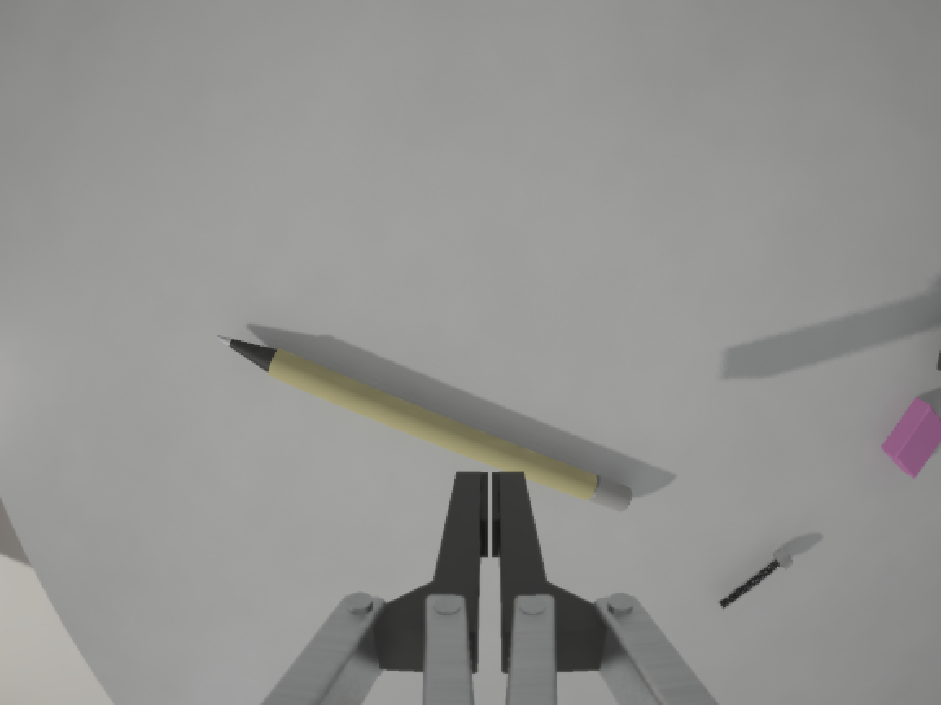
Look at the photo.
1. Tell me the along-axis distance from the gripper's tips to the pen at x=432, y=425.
0.032 m
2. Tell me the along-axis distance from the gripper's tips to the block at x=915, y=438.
0.039 m
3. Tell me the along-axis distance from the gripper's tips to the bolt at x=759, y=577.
0.041 m
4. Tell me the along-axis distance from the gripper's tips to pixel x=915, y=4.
0.052 m
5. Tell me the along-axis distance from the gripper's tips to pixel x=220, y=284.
0.038 m
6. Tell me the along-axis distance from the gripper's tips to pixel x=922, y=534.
0.052 m
